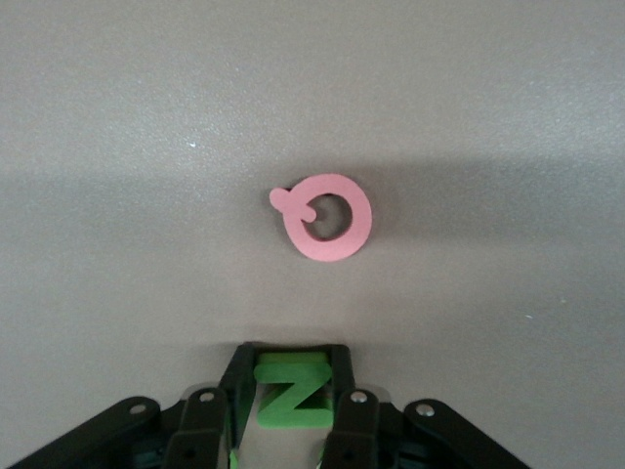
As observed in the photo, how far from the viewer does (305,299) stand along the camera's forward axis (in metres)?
0.154

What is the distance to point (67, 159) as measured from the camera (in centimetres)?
15.0

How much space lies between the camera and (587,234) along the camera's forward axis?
142 mm

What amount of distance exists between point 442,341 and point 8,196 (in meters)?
0.188

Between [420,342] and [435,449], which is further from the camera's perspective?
[420,342]

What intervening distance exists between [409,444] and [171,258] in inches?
4.34

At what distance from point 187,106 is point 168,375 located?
11.3 centimetres

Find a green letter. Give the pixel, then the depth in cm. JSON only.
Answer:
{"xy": [290, 392], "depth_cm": 15.0}

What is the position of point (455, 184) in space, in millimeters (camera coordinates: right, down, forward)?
(53, -21, 142)

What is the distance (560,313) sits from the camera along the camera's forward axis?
14.8 cm

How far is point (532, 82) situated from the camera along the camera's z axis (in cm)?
13.5

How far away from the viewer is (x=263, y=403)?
0.507ft

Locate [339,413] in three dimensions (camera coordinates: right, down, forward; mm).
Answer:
(7, 51, 110)

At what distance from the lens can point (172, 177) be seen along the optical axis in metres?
0.149

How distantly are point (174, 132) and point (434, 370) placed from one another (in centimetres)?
14.1

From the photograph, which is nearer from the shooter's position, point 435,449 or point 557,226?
point 435,449

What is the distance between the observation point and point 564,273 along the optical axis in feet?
0.477
